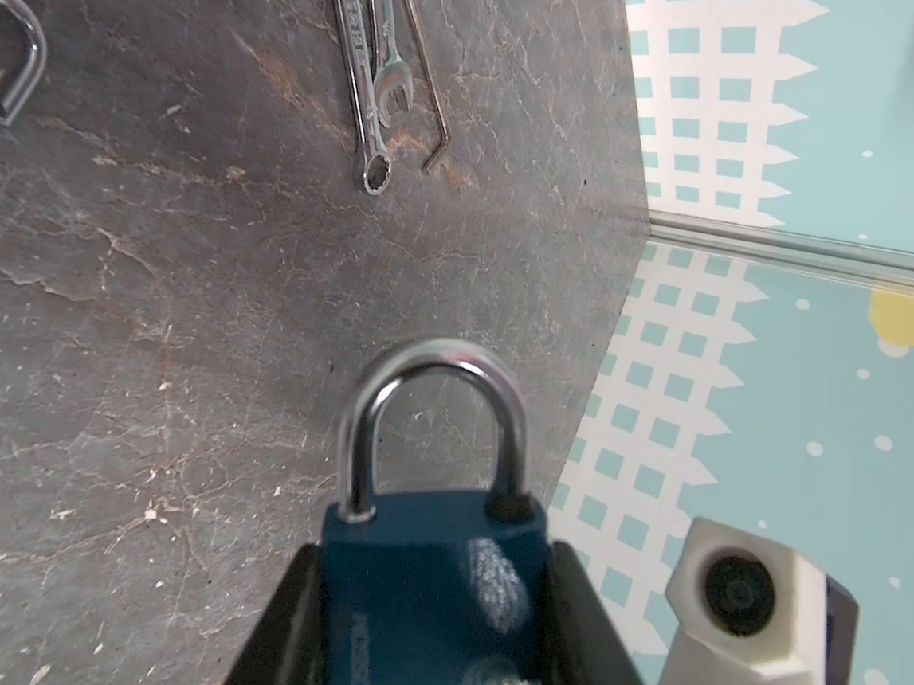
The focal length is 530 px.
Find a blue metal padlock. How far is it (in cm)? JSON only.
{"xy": [434, 566], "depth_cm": 8.2}
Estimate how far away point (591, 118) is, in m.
0.488
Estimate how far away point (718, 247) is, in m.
0.757
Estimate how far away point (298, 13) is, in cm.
21.2
